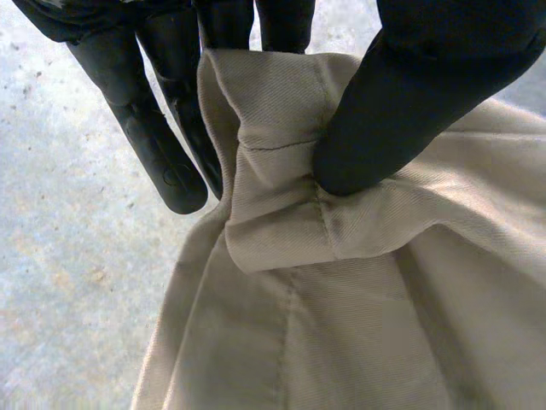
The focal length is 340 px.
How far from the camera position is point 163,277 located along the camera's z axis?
64.1cm

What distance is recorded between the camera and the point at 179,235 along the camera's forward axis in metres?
0.66

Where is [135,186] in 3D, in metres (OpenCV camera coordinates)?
(-0.270, -0.041, 0.651)

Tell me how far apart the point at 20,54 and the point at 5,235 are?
34.0cm

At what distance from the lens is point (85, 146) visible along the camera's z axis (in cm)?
63.5

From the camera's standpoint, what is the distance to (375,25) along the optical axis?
902 millimetres

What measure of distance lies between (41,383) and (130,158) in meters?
0.42

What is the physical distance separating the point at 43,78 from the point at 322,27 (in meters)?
0.64

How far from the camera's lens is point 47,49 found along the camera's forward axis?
639mm

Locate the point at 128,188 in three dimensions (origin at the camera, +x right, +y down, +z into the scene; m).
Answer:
(-0.282, -0.038, 0.647)

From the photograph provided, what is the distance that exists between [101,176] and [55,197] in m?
0.09

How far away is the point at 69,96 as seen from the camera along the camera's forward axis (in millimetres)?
638

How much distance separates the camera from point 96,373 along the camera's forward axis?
0.58 m

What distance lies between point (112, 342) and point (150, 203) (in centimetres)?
26.2

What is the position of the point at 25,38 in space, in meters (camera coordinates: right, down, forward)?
(-0.471, -0.320, 0.630)

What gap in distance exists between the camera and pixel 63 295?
1.924 feet

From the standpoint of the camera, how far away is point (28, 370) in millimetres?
556

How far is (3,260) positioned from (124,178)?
241 mm
